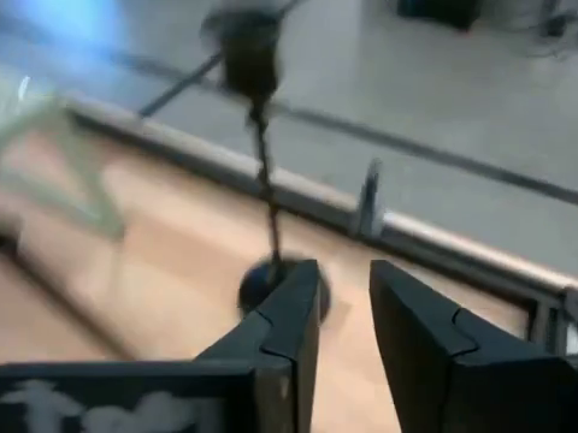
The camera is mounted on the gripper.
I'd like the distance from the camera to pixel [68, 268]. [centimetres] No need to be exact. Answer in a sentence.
From the lens, pixel [68, 268] is about 33 centimetres away.
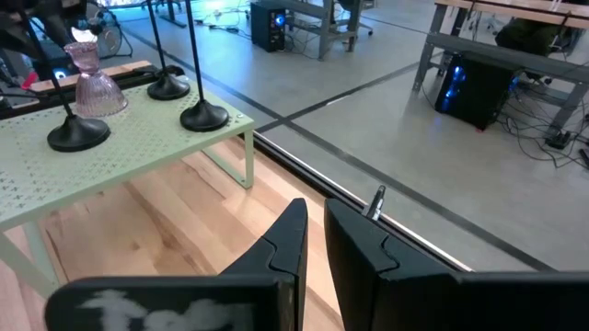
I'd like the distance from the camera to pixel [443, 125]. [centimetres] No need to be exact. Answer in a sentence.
From the lens, pixel [443, 125] is about 242 centimetres away.
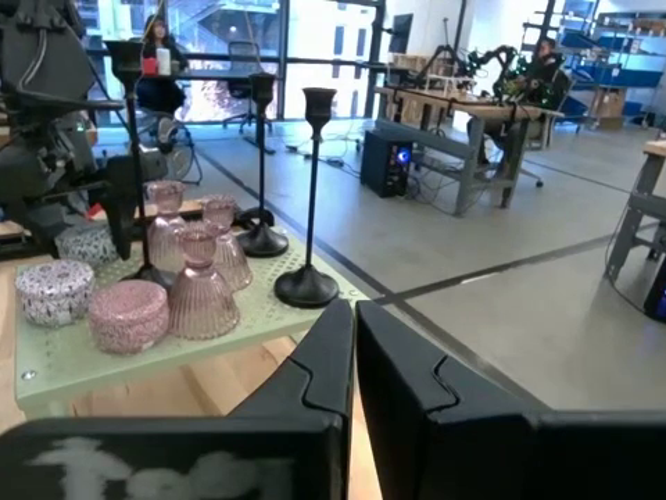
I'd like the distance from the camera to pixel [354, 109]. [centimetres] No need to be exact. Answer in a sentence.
From the lens, pixel [354, 109] is about 524 centimetres away.
